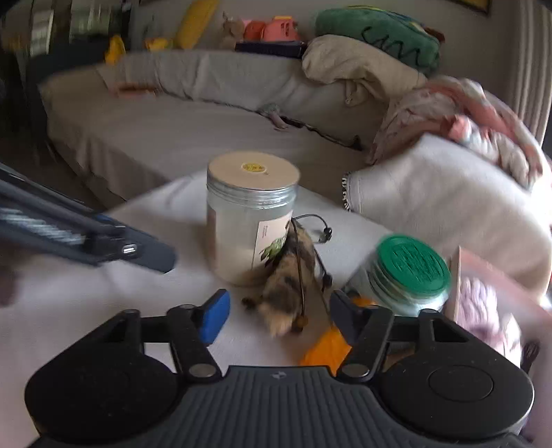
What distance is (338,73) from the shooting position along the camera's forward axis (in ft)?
2.511

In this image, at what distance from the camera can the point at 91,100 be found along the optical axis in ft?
3.712

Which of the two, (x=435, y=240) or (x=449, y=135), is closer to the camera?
(x=435, y=240)

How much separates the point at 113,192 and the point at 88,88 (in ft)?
4.680

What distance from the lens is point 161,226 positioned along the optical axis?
0.282m

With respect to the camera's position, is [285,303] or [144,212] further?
[144,212]

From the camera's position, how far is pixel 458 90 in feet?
1.284

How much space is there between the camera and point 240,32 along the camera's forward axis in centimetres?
104.8

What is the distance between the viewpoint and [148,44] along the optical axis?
1.399 metres

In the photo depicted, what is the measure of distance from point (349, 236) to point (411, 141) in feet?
1.053

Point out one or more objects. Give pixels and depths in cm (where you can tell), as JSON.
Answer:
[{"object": "green embossed lid", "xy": [410, 270], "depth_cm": 16.3}, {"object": "pink open box", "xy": [498, 276], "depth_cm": 19.6}, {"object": "flat beige lid", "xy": [252, 175], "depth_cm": 19.3}, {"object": "dark cord", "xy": [299, 269]}]

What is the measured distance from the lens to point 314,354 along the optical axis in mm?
161

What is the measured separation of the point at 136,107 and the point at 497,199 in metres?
1.271

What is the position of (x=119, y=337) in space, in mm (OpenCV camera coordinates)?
(-54, 38, 70)

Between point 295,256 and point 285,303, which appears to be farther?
point 295,256

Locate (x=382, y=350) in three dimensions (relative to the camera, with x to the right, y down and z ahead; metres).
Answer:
(0.030, 0.036, 0.063)

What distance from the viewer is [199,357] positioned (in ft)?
0.197

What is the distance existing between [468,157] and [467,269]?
0.191 m
